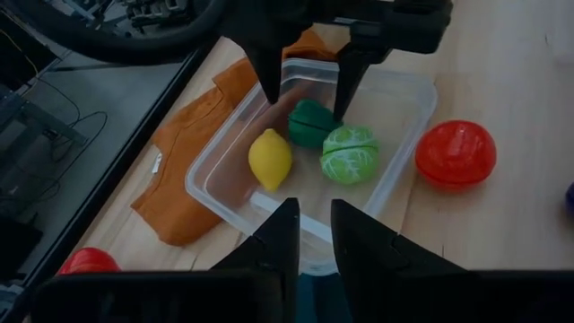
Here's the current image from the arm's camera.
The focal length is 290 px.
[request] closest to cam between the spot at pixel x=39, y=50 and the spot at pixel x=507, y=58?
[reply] spot at pixel x=507, y=58
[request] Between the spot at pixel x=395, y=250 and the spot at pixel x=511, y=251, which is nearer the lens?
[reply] spot at pixel x=395, y=250
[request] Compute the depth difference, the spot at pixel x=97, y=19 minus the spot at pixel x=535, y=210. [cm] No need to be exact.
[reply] 321
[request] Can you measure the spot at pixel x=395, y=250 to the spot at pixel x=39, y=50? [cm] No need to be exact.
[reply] 452
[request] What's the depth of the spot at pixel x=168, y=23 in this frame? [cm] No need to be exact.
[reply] 298
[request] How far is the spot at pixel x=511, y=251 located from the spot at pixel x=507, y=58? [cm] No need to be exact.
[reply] 19
